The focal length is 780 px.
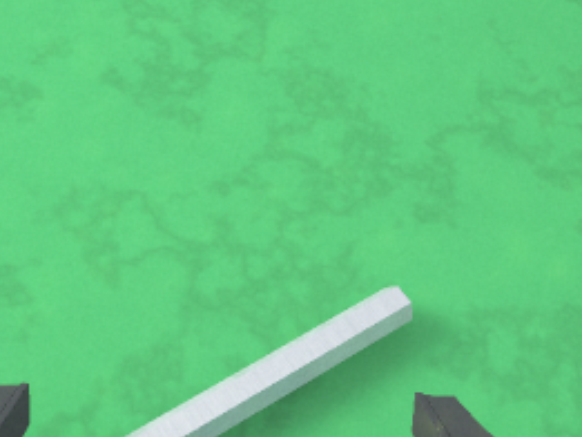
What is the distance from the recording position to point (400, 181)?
189 millimetres

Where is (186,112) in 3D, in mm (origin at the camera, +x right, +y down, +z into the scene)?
(-26, -26, 191)

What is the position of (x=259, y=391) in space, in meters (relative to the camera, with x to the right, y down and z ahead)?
(-0.006, 0.032, 0.145)

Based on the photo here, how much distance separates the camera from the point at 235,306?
0.535ft

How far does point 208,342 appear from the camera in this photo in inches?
6.20

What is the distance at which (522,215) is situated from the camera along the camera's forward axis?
7.44 inches

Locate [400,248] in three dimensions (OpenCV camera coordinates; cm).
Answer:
(2.4, 0.7, 17.8)

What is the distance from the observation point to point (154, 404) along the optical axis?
0.486 ft

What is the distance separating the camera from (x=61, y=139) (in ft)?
0.594

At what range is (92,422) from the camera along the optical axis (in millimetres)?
144

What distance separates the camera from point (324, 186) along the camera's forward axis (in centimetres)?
18.5

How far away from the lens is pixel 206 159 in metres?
0.184
